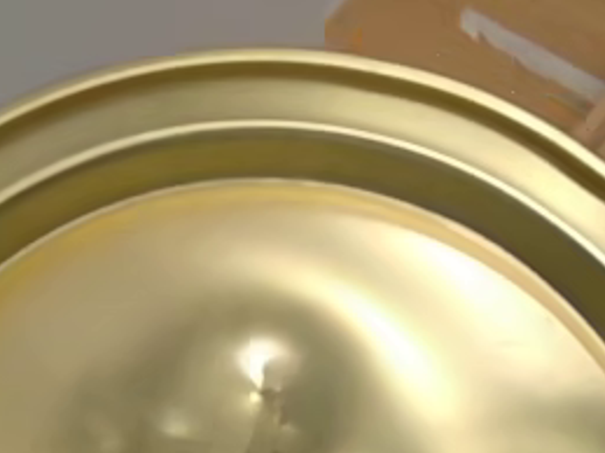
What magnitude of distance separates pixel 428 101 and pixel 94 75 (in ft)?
0.167

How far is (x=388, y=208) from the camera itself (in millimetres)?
145

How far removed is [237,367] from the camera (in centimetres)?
14.3

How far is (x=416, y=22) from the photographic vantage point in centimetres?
45.1

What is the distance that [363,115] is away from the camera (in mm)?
140

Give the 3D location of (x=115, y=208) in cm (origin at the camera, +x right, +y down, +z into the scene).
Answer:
(-3.0, -0.3, 14.8)

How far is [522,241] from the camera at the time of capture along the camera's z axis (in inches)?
5.55

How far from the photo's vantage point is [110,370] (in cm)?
14.4

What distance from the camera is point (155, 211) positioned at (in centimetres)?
14.8

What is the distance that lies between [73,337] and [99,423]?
14 millimetres

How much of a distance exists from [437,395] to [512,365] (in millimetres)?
13

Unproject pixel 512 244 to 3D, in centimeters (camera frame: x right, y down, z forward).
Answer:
(3.3, 0.3, 14.2)

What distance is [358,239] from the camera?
0.476 ft

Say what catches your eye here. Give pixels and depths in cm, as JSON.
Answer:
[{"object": "gold lid", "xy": [512, 363], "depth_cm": 14.0}]

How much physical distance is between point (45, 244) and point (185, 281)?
2.4 cm
